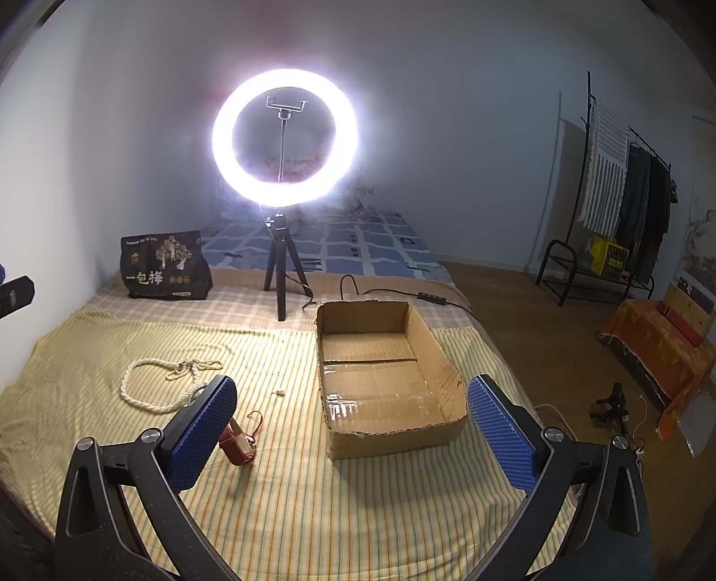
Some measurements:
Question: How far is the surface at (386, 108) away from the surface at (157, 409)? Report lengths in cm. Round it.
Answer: 181 cm

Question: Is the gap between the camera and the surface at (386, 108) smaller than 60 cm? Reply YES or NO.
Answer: NO

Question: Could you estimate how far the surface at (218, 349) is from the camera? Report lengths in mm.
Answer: 422 mm

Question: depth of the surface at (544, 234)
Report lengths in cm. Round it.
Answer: 176 cm

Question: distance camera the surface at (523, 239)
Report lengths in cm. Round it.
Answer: 180 cm

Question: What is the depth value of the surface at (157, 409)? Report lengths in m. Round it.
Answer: 0.29 m

